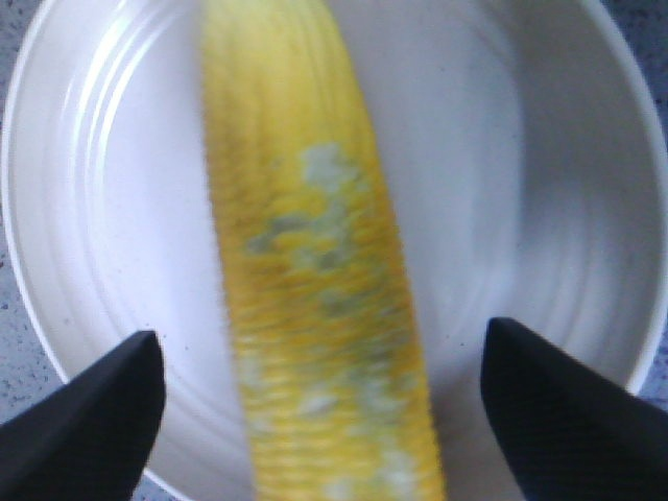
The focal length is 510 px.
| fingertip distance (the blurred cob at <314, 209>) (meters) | 0.037 |
